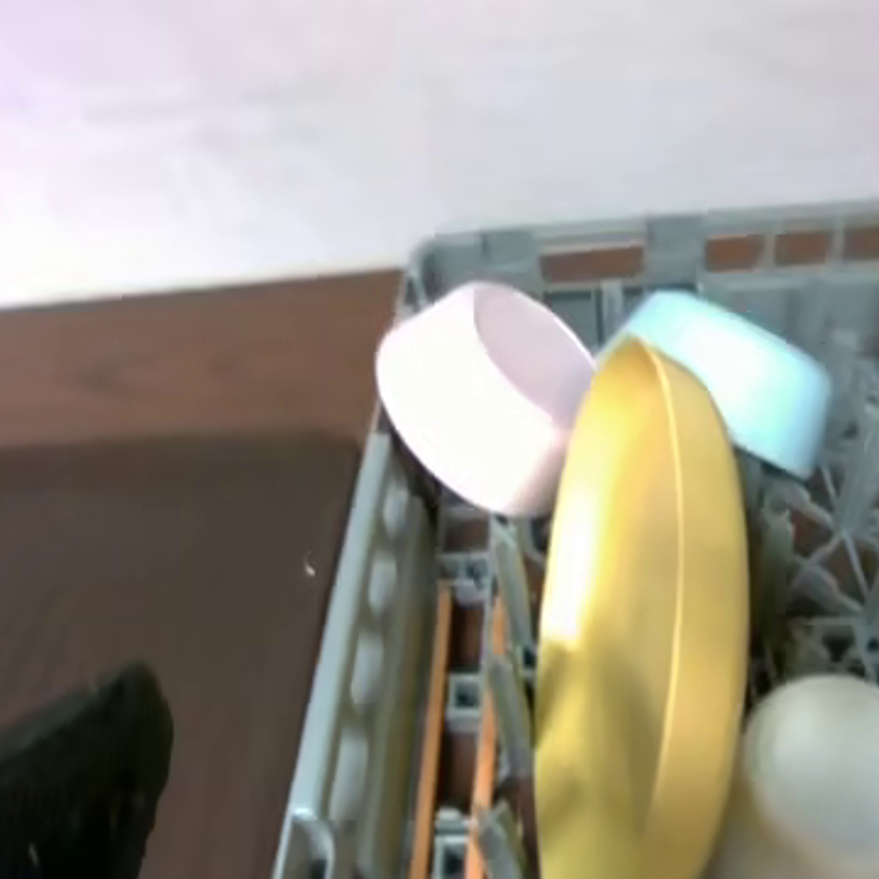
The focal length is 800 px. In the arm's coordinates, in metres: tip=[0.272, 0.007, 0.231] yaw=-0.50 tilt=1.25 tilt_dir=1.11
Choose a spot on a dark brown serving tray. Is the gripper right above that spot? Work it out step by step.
Dark brown serving tray: at (40, 565)
Going straight down, the gripper lands: below the image
Error right in the image ≈ -0.308 m
Error up in the image ≈ 0.222 m
Image right, in the arm's axes = (cos(yaw), sin(yaw)) = (cos(-0.50), sin(-0.50)) = (0.878, -0.479)
Image up, in the arm's axes = (-sin(yaw), cos(yaw)) = (0.479, 0.878)
Move = error right · image right + error up · image up = -0.308 · (0.878, -0.479) + 0.222 · (0.479, 0.878) = (-0.164, 0.342) m
Goal = tip + move = (0.272, 0.007) + (-0.164, 0.342) = (0.108, 0.349) m
Distance to move = √((-0.164)² + 0.342²) = 0.379 m
Lined up (within 0.02 m)? 0.379 ≥ 0.02, so no
